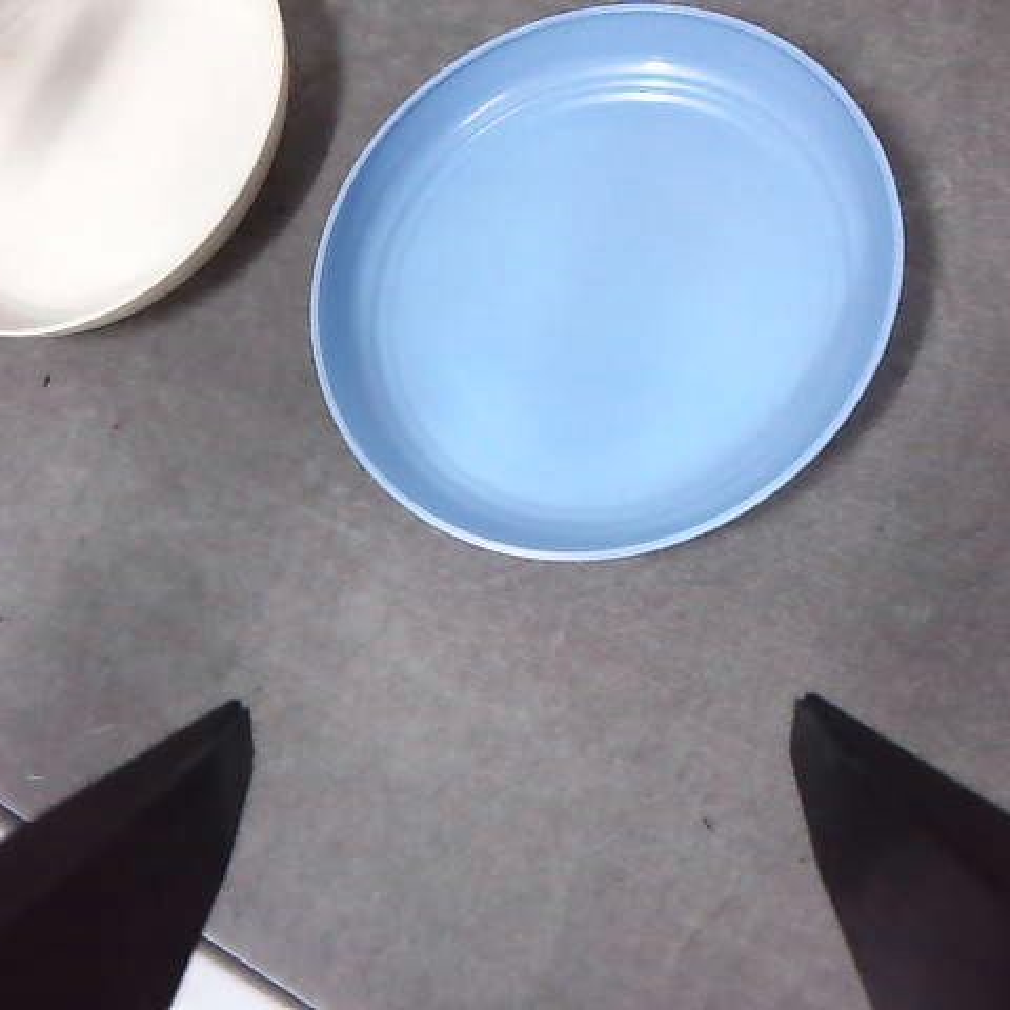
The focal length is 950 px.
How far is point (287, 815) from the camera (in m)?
0.328
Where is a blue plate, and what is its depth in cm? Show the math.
Position in the image: (607, 272)
Endpoints: (354, 451), (862, 112)
Size in pixels = √((862 - 354)² + (451 - 112)²) = 611 px
Physical size ≈ 19.9 cm
Distance = focal length × physical size / size in pixels = 950 × 19.9 / 611 = 30.9 cm
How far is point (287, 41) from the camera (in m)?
0.385
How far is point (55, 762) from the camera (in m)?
0.356
